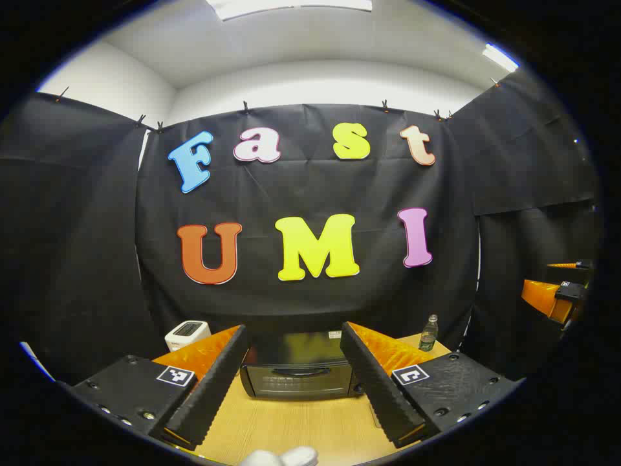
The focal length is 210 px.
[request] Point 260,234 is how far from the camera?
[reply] 80.4cm
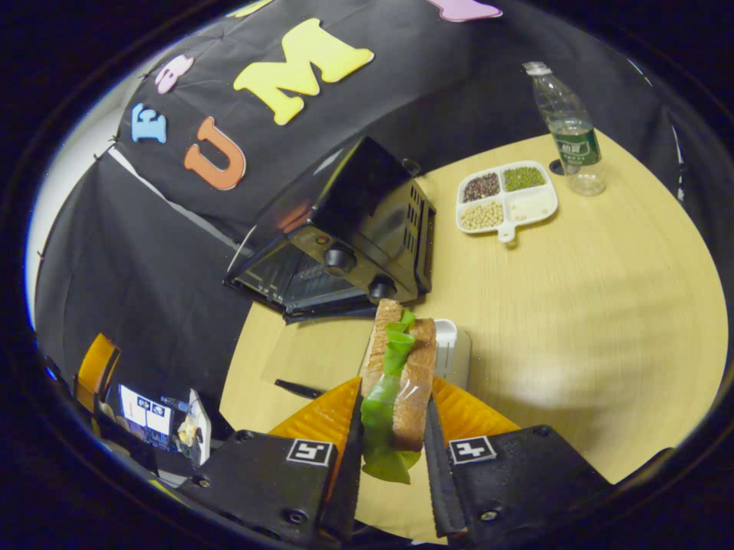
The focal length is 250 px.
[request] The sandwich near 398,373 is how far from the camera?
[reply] 11.3cm
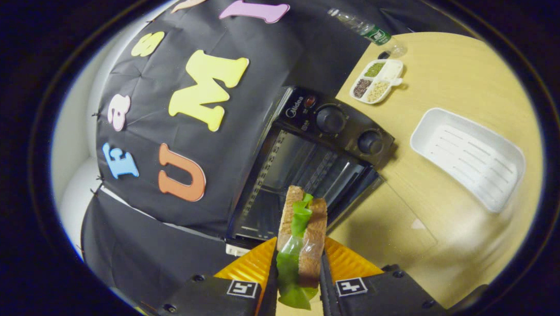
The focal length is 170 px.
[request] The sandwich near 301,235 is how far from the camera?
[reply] 10.7cm
